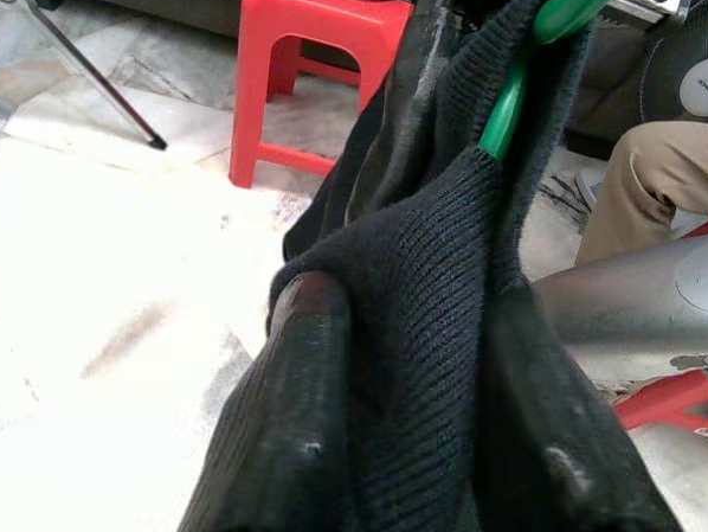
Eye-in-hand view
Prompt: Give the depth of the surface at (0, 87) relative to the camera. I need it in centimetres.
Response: 112.7 cm

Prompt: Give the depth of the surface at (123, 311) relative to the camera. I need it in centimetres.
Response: 89.4 cm

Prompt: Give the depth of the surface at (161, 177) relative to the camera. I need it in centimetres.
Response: 106.4 cm

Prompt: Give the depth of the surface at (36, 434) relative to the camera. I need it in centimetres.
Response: 76.9 cm

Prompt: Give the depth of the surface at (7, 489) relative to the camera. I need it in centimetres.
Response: 72.6 cm

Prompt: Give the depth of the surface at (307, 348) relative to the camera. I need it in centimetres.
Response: 6.5 cm

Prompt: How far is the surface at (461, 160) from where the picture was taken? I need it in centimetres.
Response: 7.1 cm

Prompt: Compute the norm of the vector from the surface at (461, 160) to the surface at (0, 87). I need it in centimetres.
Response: 141.0 cm

